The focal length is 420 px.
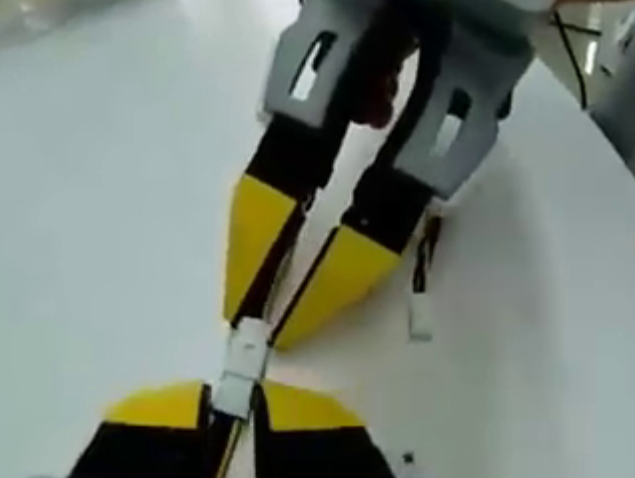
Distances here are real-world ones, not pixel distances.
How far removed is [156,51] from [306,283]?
316mm

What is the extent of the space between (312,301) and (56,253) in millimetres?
127

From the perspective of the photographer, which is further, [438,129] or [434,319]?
[434,319]

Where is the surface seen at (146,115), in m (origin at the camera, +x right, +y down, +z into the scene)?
(-0.115, -0.084, 0.262)

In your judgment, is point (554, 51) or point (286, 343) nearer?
point (286, 343)

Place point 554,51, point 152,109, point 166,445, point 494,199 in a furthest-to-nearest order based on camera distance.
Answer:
point 554,51 → point 152,109 → point 494,199 → point 166,445

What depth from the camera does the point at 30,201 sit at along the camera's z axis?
0.656 feet

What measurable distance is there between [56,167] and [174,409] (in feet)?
0.656

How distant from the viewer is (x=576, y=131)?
0.815ft

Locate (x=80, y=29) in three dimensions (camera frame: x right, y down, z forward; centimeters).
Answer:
(-30.2, -27.2, 43.6)

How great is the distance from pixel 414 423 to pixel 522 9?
0.125 m

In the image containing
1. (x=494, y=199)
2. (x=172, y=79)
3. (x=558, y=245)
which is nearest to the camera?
(x=558, y=245)

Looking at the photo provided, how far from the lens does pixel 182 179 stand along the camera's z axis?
8.35 inches

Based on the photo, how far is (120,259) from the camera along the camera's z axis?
17.3 cm

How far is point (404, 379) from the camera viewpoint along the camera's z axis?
13.9 centimetres

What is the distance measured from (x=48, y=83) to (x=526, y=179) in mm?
398

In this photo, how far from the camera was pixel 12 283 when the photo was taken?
15.9 centimetres

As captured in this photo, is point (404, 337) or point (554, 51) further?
point (554, 51)

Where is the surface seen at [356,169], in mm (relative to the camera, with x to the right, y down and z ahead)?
(21, -36, 218)

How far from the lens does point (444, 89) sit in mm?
129

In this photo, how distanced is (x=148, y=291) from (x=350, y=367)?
8.6 cm

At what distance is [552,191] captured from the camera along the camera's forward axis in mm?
206

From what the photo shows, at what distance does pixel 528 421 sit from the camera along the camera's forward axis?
0.408ft
